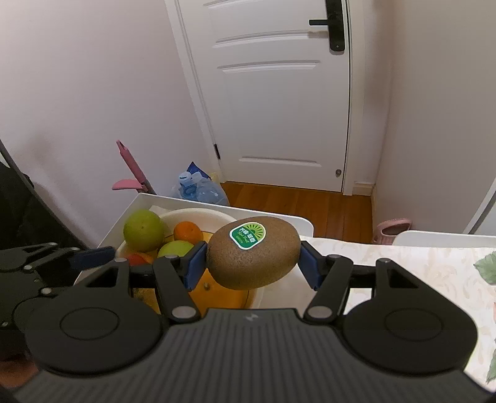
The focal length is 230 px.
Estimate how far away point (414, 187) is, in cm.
56.6
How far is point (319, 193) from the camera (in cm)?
134.9
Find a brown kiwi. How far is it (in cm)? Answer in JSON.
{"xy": [254, 252], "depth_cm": 11.6}
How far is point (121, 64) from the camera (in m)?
0.69
